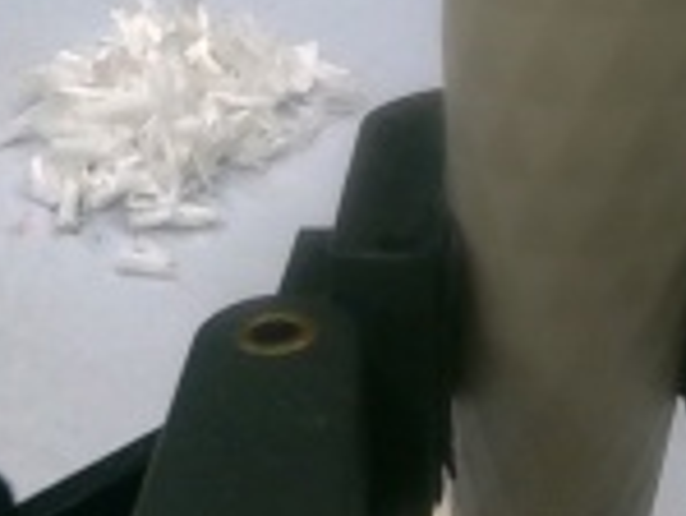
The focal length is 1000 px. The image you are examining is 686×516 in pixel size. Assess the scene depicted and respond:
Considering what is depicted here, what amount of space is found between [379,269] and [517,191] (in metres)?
0.012

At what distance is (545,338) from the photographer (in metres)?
0.084

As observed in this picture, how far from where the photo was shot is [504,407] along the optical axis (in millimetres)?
91

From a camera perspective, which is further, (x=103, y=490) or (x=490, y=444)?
(x=490, y=444)

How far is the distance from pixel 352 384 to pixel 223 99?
319 mm

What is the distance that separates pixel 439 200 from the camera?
0.084 m

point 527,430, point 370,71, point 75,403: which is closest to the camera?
point 527,430

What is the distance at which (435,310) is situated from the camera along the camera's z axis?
0.078 meters

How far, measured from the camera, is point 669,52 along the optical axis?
2.61 inches

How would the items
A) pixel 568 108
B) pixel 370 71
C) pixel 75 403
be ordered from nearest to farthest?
1. pixel 568 108
2. pixel 75 403
3. pixel 370 71

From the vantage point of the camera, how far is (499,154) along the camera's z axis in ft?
0.247

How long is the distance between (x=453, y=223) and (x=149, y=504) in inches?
1.43

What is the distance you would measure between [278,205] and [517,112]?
269 millimetres

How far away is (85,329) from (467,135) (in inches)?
9.43

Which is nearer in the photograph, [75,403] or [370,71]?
[75,403]

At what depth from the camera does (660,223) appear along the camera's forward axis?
0.249ft

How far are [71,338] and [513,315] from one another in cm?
23.4

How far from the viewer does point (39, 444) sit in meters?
0.273

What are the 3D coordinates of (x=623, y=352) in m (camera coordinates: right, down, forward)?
(0.024, 0.008, 0.084)

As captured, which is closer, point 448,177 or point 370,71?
point 448,177

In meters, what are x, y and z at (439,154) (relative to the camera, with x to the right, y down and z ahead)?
(0.009, -0.009, 0.091)

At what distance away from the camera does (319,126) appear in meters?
0.369

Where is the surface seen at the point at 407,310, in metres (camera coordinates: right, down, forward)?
(0.005, 0.004, 0.077)
